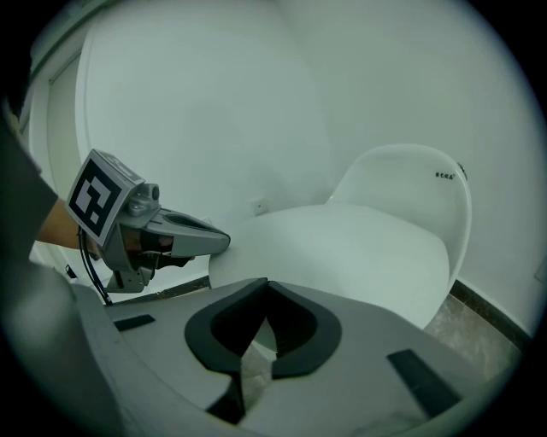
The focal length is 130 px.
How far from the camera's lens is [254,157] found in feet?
2.04

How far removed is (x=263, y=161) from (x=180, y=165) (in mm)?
416

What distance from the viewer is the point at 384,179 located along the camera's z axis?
0.27m

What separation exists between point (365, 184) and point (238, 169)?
55.3 cm

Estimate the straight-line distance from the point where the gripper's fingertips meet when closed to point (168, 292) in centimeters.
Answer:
96.9

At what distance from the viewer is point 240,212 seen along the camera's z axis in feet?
2.29

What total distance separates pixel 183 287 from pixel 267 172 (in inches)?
34.84

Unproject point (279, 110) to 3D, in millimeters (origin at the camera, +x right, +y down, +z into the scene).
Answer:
(42, -581, 568)

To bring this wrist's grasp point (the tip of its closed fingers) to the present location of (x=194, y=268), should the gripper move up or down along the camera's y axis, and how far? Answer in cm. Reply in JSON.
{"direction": "down", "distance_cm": 25.9}

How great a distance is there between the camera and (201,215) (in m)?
0.63

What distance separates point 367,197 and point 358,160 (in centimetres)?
12.2

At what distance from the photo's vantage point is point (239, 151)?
0.59 metres

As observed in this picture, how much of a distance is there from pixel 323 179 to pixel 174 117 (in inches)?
35.99

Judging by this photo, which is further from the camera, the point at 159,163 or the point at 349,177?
the point at 159,163

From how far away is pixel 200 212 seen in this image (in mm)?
625

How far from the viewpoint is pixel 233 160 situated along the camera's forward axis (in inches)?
23.43

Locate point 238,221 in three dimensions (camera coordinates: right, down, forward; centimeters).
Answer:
(-19.3, 1.6, 71.3)

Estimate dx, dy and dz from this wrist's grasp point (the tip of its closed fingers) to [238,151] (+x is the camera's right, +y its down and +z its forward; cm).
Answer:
(-15.8, -38.8, 48.0)

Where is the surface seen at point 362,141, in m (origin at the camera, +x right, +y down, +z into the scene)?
(0.463, -0.397, 0.518)

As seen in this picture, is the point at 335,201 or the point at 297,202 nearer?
the point at 335,201

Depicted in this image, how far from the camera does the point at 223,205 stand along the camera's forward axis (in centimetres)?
65.6

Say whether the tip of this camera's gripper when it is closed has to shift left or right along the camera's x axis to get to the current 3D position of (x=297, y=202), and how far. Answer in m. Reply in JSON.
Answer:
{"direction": "right", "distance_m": 0.165}

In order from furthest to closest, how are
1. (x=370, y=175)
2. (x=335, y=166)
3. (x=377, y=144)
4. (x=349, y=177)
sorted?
(x=335, y=166), (x=377, y=144), (x=349, y=177), (x=370, y=175)

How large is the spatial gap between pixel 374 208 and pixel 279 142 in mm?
564

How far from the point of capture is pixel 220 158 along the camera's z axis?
1.869 feet

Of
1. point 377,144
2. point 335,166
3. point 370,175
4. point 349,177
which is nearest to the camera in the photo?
point 370,175
